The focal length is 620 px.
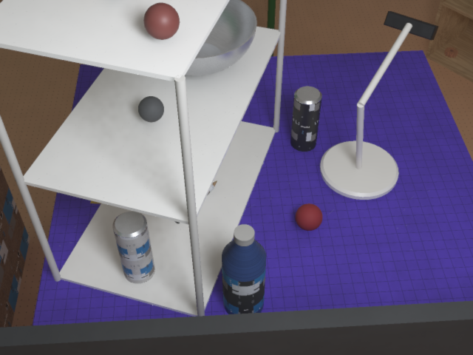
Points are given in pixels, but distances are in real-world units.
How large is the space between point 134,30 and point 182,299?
0.484 m

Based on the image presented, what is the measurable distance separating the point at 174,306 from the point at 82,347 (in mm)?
432

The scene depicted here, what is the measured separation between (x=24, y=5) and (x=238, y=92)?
1.232ft

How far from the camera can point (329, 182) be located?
118.7 cm

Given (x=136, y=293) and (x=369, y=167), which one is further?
(x=369, y=167)

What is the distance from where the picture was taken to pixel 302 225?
3.608ft

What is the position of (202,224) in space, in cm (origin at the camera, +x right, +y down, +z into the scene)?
(-6.1, 8.6, 112.9)

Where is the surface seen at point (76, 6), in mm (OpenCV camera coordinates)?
(-192, -206, 744)

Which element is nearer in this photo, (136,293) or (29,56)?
(136,293)

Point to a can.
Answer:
(134, 246)

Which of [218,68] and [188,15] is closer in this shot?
[188,15]

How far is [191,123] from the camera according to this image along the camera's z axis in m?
0.957

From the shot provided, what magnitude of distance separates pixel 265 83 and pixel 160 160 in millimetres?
574

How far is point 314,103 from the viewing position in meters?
1.169

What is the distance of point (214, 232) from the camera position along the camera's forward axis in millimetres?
1116

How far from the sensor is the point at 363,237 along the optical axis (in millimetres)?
1116

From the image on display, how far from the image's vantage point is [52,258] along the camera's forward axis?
1.012 m

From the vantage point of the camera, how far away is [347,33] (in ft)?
8.920
